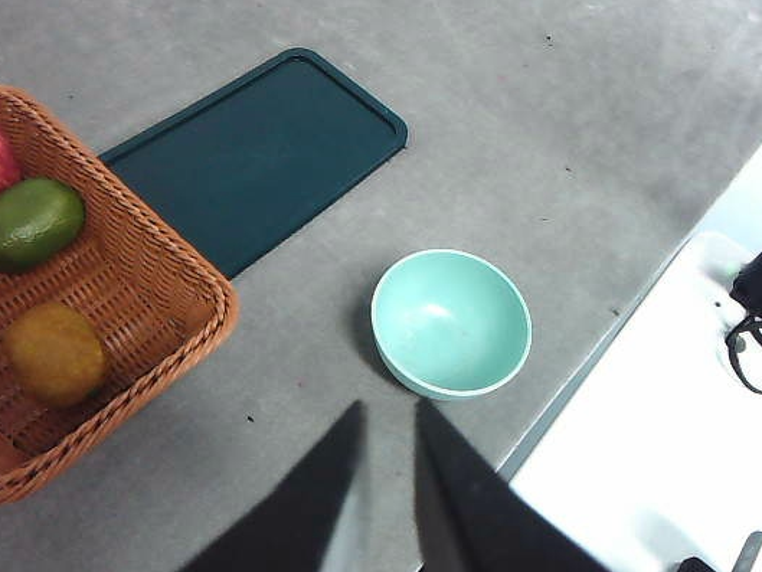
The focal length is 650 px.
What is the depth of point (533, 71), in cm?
72.5
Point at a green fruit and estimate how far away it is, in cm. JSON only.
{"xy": [25, 224], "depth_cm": 45.7}
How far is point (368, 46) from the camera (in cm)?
70.3
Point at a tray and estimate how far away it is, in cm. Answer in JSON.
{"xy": [258, 153], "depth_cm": 59.6}
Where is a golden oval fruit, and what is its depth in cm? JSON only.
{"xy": [56, 353], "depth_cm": 41.4}
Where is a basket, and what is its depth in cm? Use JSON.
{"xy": [164, 303], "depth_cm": 48.4}
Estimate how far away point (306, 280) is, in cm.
53.8
